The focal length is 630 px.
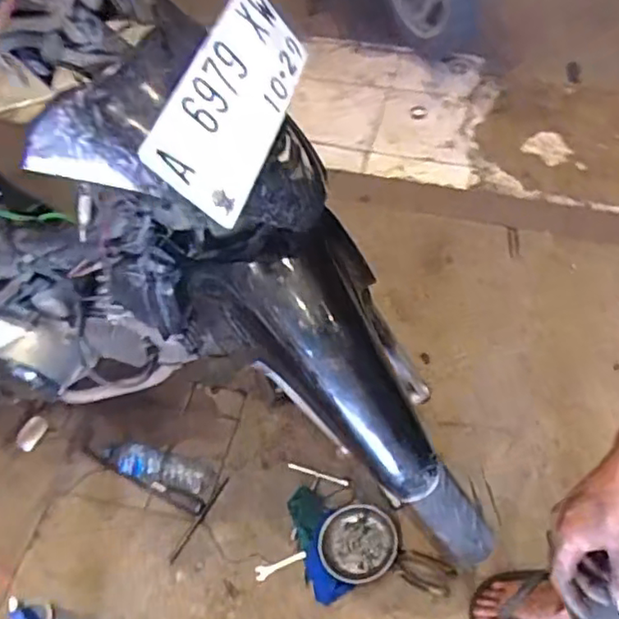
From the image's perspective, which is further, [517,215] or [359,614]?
[517,215]

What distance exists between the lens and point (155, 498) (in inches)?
50.98

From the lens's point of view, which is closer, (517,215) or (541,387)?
(541,387)

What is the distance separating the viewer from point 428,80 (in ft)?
6.771

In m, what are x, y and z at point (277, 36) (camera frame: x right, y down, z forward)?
(-0.032, -0.288, 0.692)

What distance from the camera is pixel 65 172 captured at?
0.620 meters

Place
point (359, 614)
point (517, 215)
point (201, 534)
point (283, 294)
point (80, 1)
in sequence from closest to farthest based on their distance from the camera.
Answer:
1. point (80, 1)
2. point (283, 294)
3. point (359, 614)
4. point (201, 534)
5. point (517, 215)

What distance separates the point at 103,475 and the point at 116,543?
8.00 inches

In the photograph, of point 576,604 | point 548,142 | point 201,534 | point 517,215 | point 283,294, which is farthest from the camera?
point 548,142

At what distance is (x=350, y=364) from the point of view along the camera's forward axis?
0.727m

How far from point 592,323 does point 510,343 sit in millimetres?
204

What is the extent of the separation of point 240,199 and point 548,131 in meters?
1.523

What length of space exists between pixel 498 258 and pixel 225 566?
96.4 centimetres

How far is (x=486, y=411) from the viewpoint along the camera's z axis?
1.338 m

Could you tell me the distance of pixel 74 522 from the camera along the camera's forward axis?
128.4cm

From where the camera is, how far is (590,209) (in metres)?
1.672

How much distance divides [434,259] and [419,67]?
0.869m

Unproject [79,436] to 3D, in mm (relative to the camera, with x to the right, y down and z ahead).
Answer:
(-505, 282, 1419)

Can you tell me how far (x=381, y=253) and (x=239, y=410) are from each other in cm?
53.7

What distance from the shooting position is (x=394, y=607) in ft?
3.627

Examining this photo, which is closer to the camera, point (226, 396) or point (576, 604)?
point (576, 604)

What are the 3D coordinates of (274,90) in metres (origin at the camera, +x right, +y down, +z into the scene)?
(-0.034, -0.222, 0.664)

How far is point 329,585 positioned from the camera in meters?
1.138
